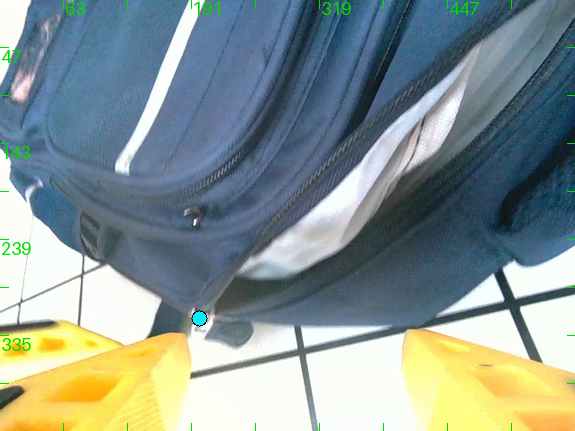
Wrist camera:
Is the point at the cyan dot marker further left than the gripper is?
Yep.
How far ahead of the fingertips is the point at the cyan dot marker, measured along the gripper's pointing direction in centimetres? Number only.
4.3
